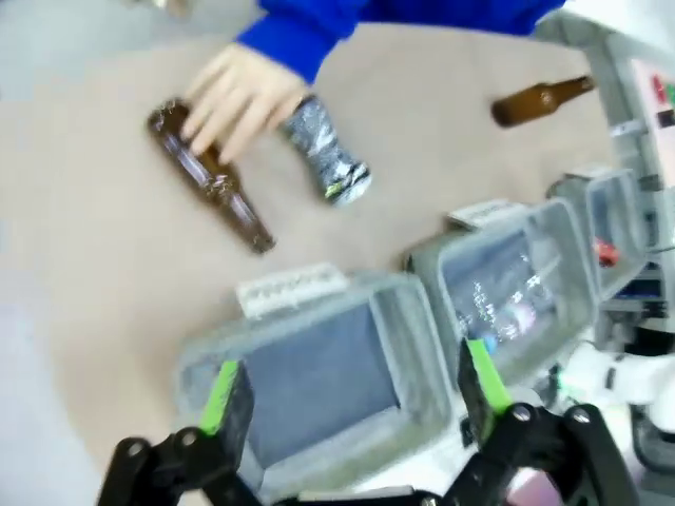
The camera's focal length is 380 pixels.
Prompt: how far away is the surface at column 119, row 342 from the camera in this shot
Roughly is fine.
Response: Close to 14 inches.

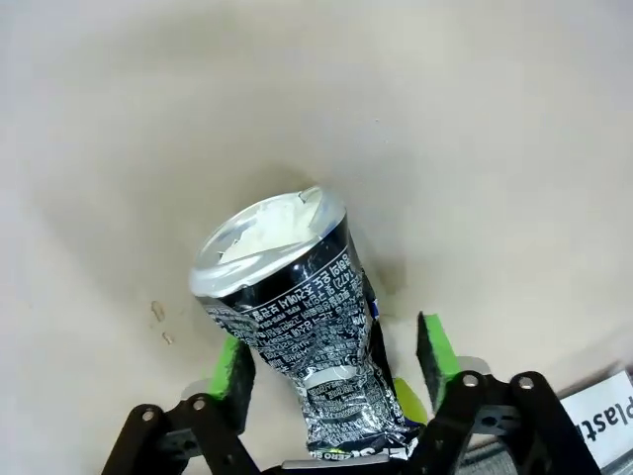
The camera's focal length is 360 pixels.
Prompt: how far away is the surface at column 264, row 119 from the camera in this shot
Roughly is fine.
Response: Close to 5 inches.

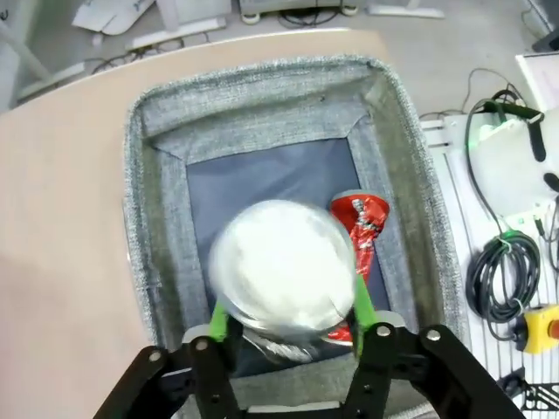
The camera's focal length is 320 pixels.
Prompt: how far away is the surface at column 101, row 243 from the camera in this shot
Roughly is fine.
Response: Close to 11 inches.

